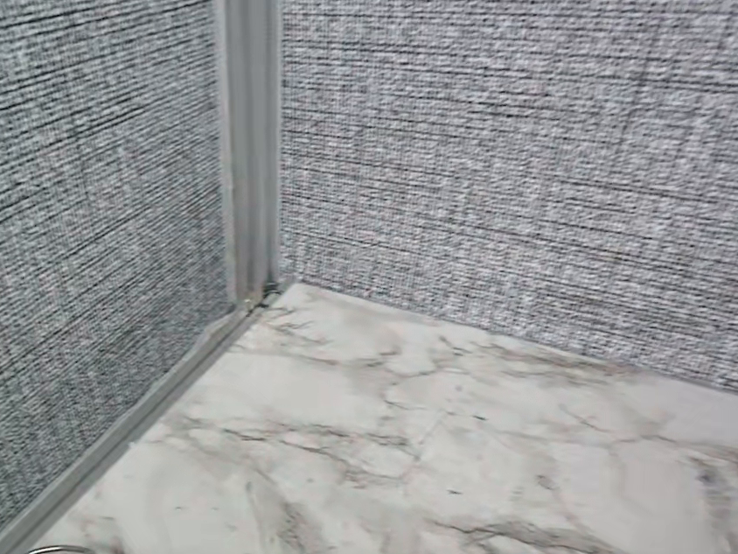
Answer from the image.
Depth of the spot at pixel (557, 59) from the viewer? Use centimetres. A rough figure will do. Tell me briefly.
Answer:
Around 49 centimeters.
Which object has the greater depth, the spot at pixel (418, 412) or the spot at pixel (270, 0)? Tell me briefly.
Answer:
Looks like the spot at pixel (270, 0).
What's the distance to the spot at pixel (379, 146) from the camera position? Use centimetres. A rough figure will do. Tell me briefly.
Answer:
56 centimeters, roughly.
